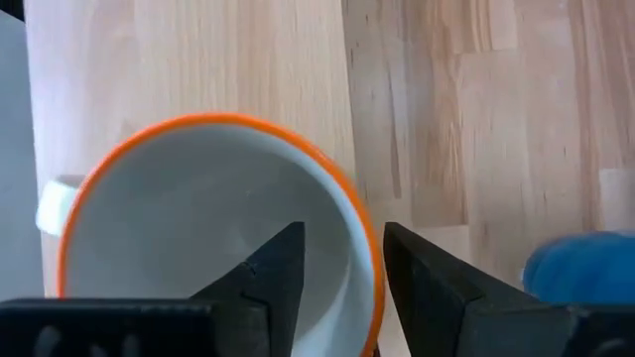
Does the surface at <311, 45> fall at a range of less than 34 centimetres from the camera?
yes
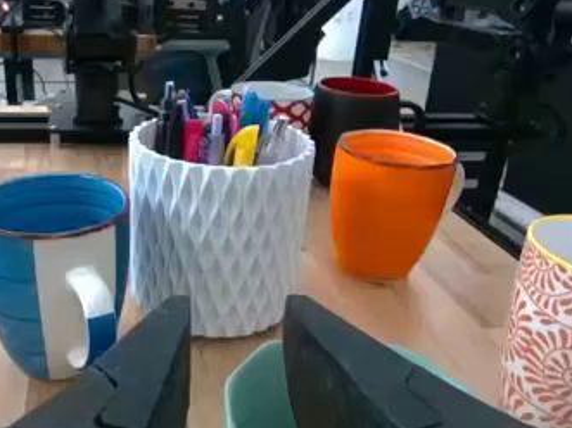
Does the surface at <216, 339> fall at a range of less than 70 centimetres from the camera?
yes
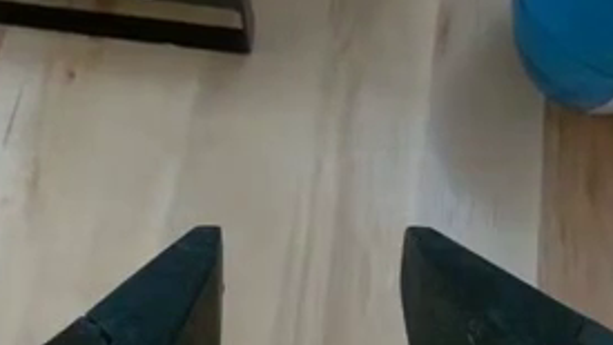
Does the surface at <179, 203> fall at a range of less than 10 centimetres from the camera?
no
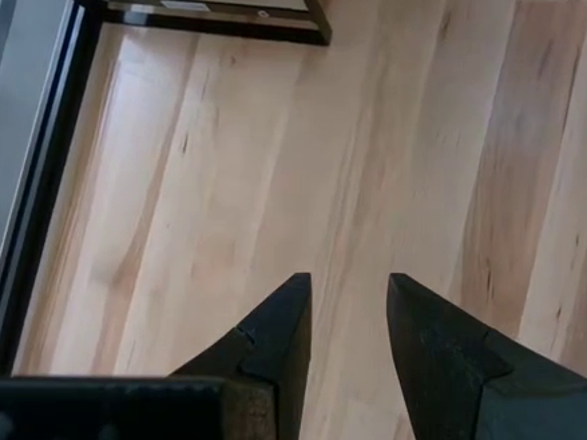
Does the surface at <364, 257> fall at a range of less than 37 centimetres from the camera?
yes
